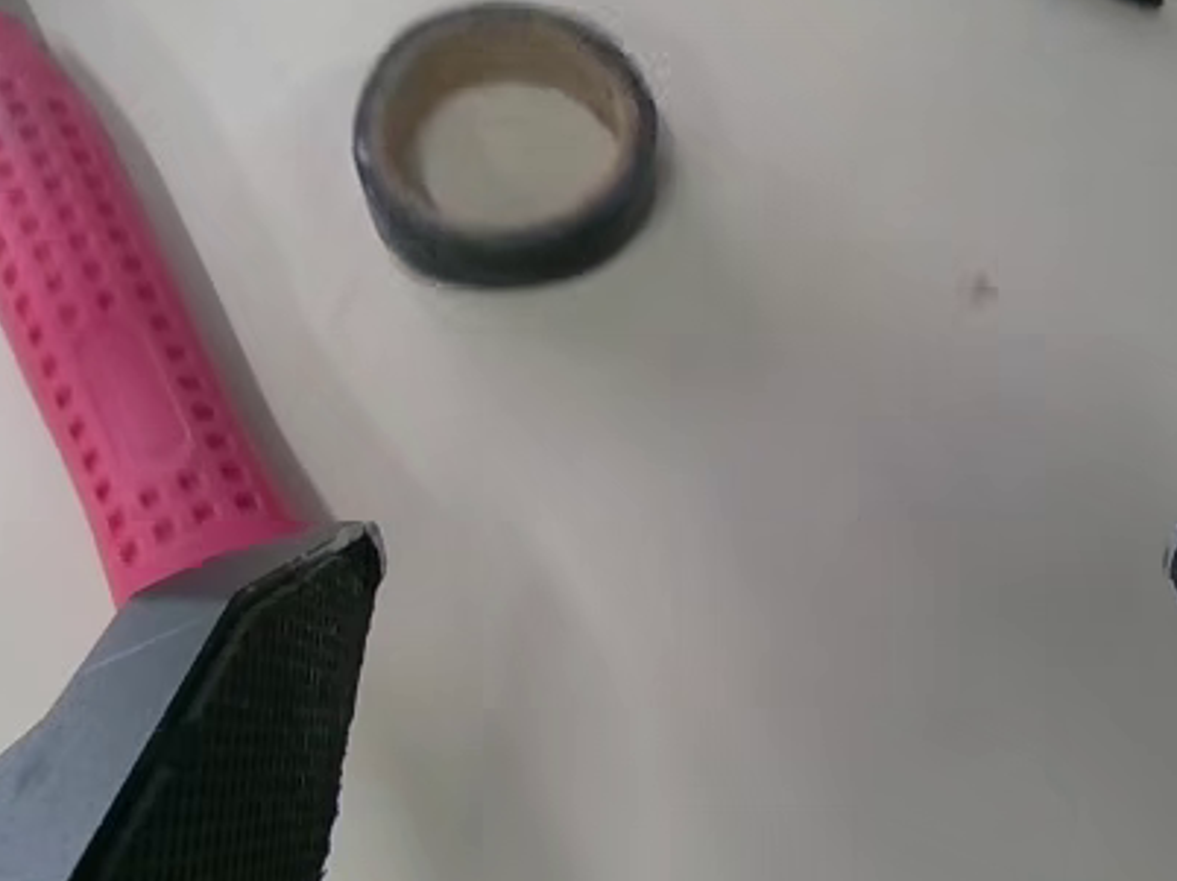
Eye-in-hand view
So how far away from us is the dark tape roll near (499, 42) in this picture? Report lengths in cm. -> 16.5
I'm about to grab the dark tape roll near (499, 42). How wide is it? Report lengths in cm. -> 4.0
